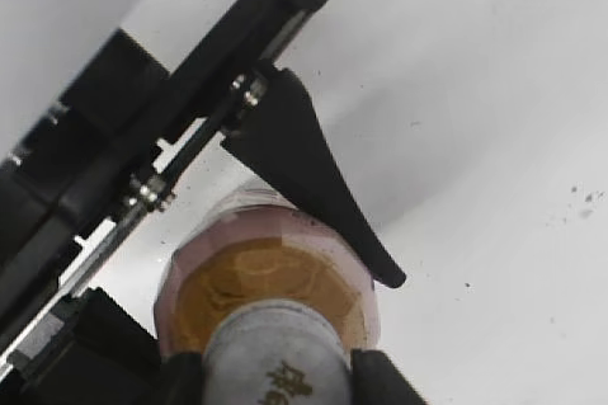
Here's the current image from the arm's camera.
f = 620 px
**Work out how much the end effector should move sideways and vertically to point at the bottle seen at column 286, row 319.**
right by 0cm, up by 2cm

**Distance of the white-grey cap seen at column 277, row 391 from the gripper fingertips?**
~1cm

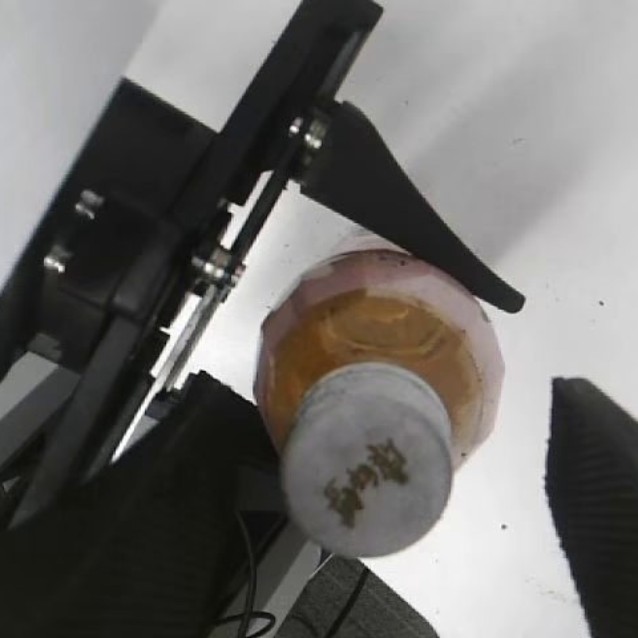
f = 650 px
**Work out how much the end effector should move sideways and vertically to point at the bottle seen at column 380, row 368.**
left by 0cm, up by 1cm

